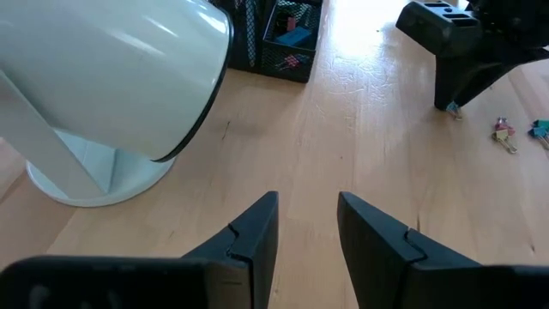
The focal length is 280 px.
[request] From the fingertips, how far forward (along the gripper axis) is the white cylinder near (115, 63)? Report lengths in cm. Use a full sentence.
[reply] The forward distance from the fingertips along the approach axis to the white cylinder near (115, 63) is 3.1 cm.
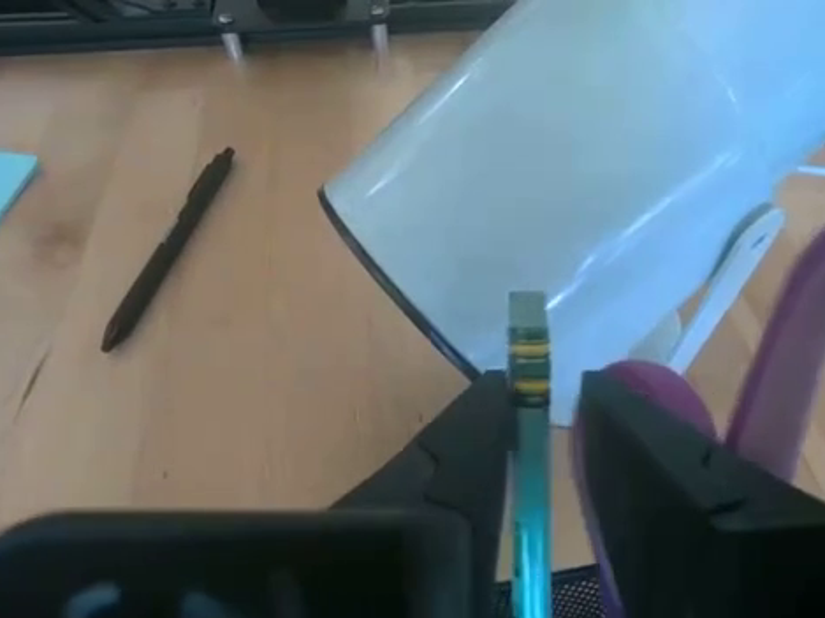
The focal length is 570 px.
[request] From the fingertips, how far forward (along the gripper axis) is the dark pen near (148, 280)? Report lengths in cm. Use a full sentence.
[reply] The forward distance from the fingertips along the approach axis to the dark pen near (148, 280) is 17.0 cm.
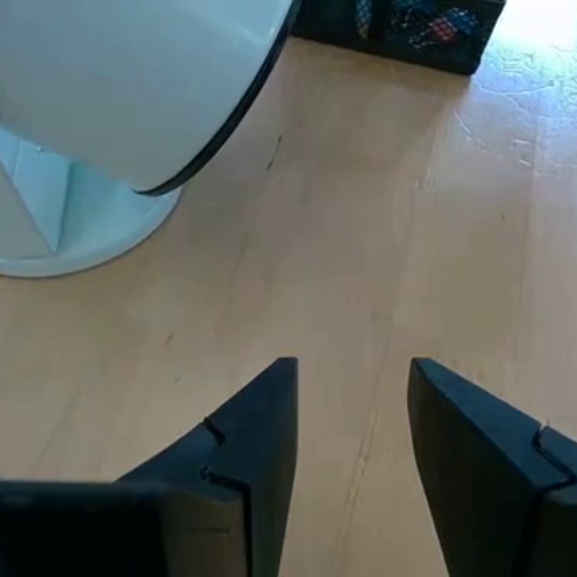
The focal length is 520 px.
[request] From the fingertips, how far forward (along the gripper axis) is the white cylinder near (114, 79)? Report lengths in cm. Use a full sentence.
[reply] The forward distance from the fingertips along the approach axis to the white cylinder near (114, 79) is 4.0 cm.
